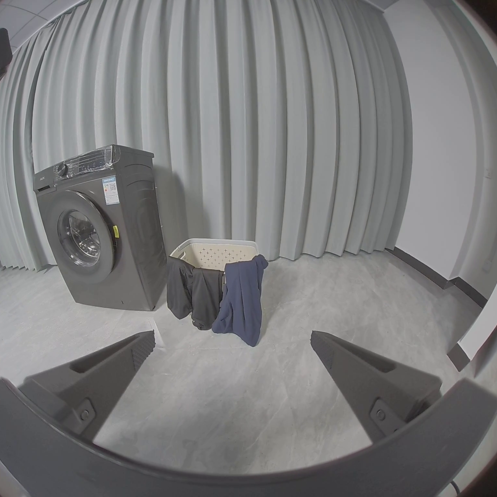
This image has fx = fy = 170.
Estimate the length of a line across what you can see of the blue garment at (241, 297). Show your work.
Physical size ≈ 15.1 cm
Opposite edges: (223, 293), (260, 301)
Size in pixels = √((260 - 223)² + (301 - 293)²) = 38 px
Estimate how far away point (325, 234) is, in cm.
125.1
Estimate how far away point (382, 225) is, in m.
1.260
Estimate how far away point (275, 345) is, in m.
0.657
